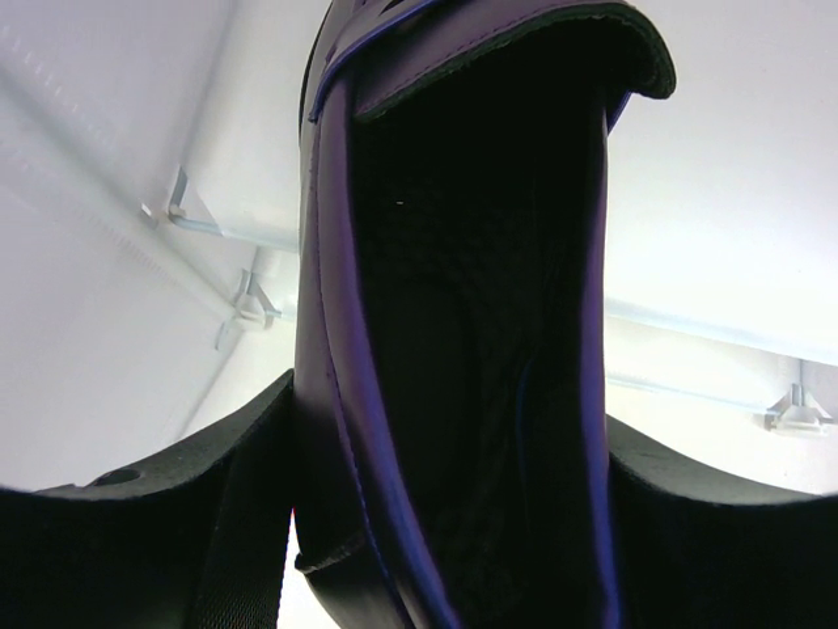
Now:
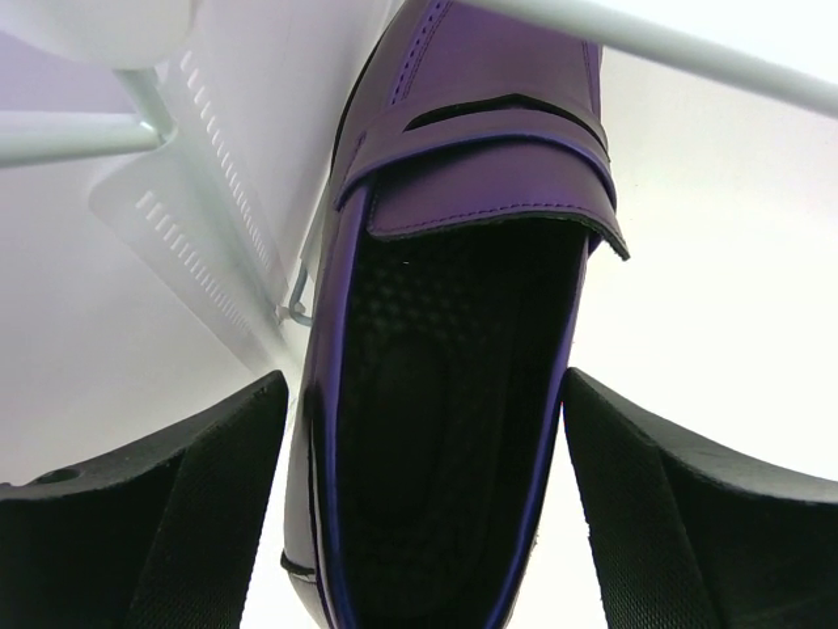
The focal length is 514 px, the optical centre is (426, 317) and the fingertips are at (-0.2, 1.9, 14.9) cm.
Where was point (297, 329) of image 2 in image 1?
[184, 236]
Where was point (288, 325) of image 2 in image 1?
[170, 230]
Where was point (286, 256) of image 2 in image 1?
[149, 154]
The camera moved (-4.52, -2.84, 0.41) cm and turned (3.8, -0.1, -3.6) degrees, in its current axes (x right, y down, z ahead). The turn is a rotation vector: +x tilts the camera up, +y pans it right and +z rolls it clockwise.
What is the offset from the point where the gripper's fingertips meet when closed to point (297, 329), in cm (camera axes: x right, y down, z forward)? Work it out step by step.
Match in image 1: (184, 236)
Lens distortion: small
Corrected for the turn = (184, 236) rotated by (-3.8, 0.1, 3.6) degrees = (192, 256)
Parallax in x = 192 - 297 = -105 px
Pixels from centre = 192 - 426 = -234 px
Depth = (focal length * move right - pixels from centre * move ahead) / parallax = (514 * (-4.52) - (-234) * 0.41) / (-105) = (-2323.28 - (-95.94)) / (-105) = -2227.34 / (-105) = 21.2 cm
Right of the camera = (x - centre x) * depth / focal length = (297 - 426) * 21.2 / 514 = -5.3 cm
Down from the camera = (y - centre y) * depth / focal length = (329 - 317) * 21.2 / 514 = 0.5 cm
Offset = (right, down, depth) - fingertips = (-5.3, 0.5, 21.2) - (-0.2, 1.9, 14.9) = (-5.1, -1.4, 6.3) cm
Would closing now pinch that exact spot? no
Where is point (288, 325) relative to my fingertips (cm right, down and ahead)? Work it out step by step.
Match in image 1: (170, 230)
Lens distortion: small
Corrected for the turn = (170, 230) rotated by (-3.8, 0.1, 3.6) degrees = (178, 249)
Parallax in x = 178 - 288 = -110 px
Pixels from centre = 178 - 426 = -248 px
Depth = (focal length * move right - pixels from centre * move ahead) / parallax = (514 * (-4.52) - (-248) * 0.41) / (-110) = (-2323.28 - (-101.68)) / (-110) = -2221.6 / (-110) = 20.2 cm
Right of the camera = (x - centre x) * depth / focal length = (288 - 426) * 20.2 / 514 = -5.4 cm
Down from the camera = (y - centre y) * depth / focal length = (325 - 317) * 20.2 / 514 = 0.3 cm
Offset = (right, down, depth) - fingertips = (-5.4, 0.3, 20.2) - (-0.2, 1.9, 14.9) = (-5.2, -1.6, 5.3) cm
Would closing now pinch that exact spot? no
